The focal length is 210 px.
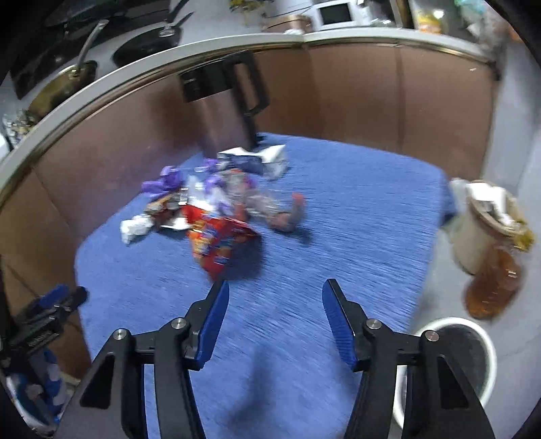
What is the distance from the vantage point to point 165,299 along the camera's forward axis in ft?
0.708

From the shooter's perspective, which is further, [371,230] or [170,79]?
[170,79]

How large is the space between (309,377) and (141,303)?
21.7 centimetres

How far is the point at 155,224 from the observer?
0.316 metres

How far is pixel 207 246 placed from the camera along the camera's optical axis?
7.66 inches

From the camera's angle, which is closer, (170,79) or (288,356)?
(288,356)

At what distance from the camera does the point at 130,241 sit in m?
0.321

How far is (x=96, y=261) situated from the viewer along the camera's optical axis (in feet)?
1.005

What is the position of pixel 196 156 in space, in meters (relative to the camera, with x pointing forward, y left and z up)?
(0.533, 0.218, 0.205)

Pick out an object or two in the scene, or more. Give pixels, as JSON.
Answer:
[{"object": "bin", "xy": [472, 356]}]

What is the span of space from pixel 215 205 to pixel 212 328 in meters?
0.205

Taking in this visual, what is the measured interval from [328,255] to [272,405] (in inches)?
6.06

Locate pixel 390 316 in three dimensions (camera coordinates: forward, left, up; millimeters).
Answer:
(147, -98, -74)

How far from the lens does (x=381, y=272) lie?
18.0cm

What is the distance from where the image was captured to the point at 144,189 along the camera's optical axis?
1.279ft

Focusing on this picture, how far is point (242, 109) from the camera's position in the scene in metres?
0.402

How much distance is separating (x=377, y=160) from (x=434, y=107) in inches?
26.39

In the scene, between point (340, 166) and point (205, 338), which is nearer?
point (205, 338)
